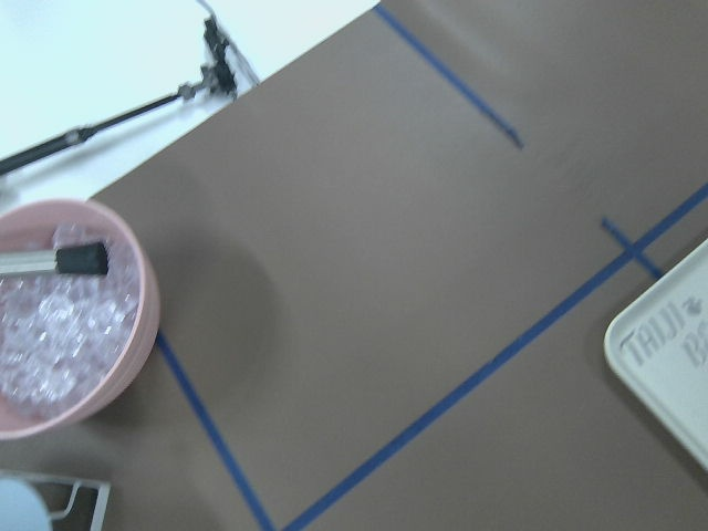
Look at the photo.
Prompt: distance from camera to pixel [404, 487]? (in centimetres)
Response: About 42.9 centimetres from the camera.

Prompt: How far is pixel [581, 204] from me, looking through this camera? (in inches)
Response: It's roughly 19.7 inches from the lens.

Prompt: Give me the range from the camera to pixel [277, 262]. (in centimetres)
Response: I'd estimate 51.4 centimetres.

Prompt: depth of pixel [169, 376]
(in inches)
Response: Its depth is about 19.1 inches.

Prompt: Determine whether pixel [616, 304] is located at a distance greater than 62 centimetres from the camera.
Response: No

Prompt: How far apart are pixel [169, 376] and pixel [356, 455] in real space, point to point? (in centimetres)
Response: Estimated: 19.0 centimetres.

